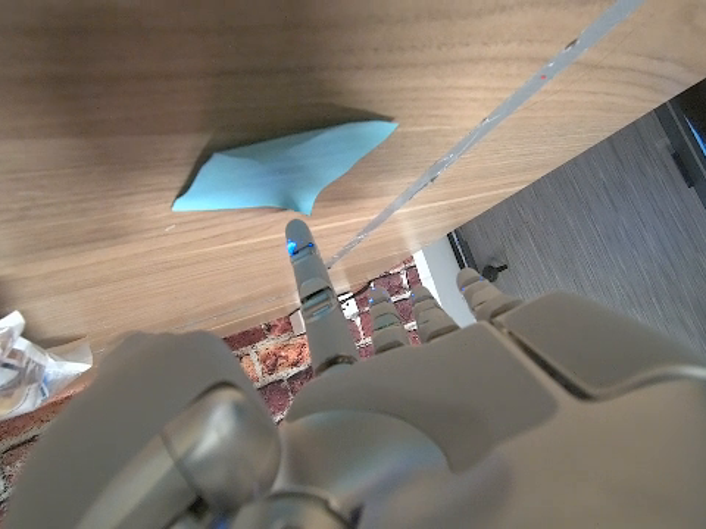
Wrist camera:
How far off is the blue sticky note located at (283,165) from whoever took this picture?
[a] 14.2 cm [b] 21.8 cm
[a] 14.2 cm
Distance of the spot at pixel (193,37) from the lens?
[a] 8.0 cm [b] 36.4 cm [c] 13.2 cm [d] 21.9 cm
[a] 8.0 cm
The spot at pixel (656,121) vs the spot at pixel (237,168): how much deeper into the scene is the first?
[a] 101.9 cm [b] 71.2 cm
[a] 101.9 cm
I'd like the distance from the camera to the spot at pixel (477,163).
[a] 47.6 cm [b] 24.9 cm
[b] 24.9 cm
Which is at less depth: the spot at pixel (375,272) or the spot at pixel (346,243)?
[a] the spot at pixel (375,272) [b] the spot at pixel (346,243)
[b] the spot at pixel (346,243)
How much distance separates the camera from the spot at pixel (624,285)?
[a] 89.7 cm [b] 128.8 cm
[b] 128.8 cm
